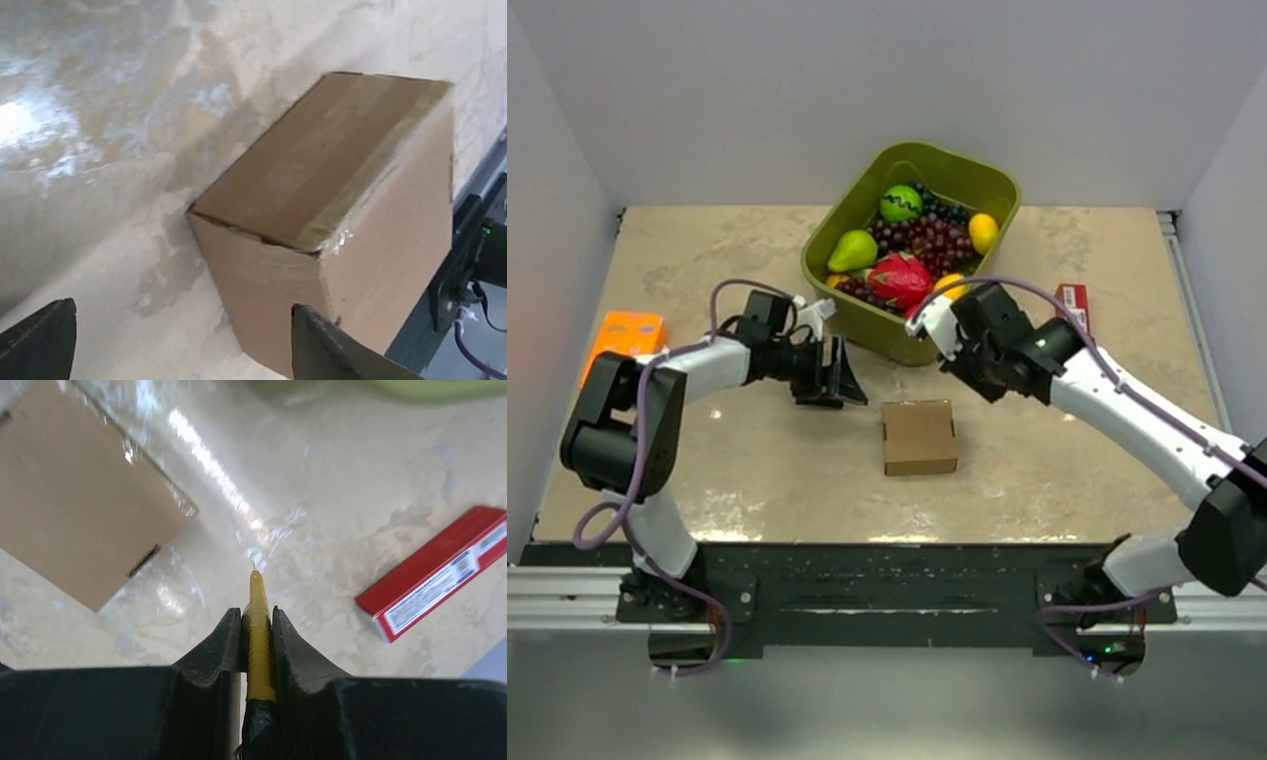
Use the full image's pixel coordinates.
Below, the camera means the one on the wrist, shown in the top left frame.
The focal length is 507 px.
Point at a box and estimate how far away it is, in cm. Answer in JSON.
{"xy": [331, 212], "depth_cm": 17.9}
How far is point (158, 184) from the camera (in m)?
0.19
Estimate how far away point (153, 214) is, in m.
0.19
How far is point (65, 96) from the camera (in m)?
0.15
